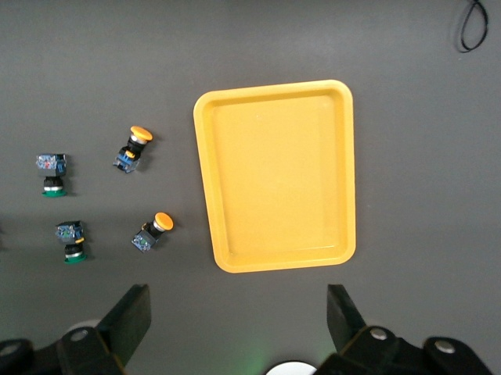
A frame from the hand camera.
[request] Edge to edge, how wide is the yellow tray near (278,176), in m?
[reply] Looks like 0.266 m.
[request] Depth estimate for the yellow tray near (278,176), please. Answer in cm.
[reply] 55.7 cm, roughly.
